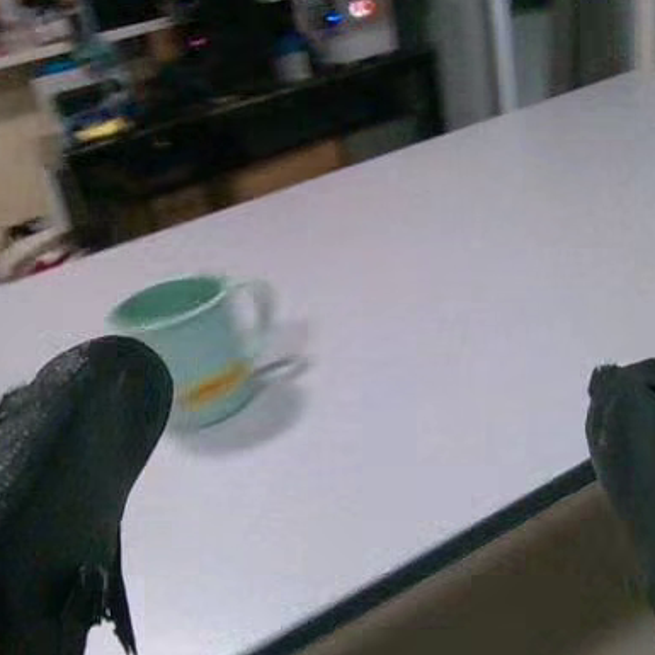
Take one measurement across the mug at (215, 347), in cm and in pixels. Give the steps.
Physical size ≈ 9.4 cm
Edges: (173, 279), (248, 399)
Apparent size = √((248 − 173)² + (399 − 279)²) = 142 px
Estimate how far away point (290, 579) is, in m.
0.300
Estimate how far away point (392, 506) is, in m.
0.327
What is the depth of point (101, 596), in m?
0.077
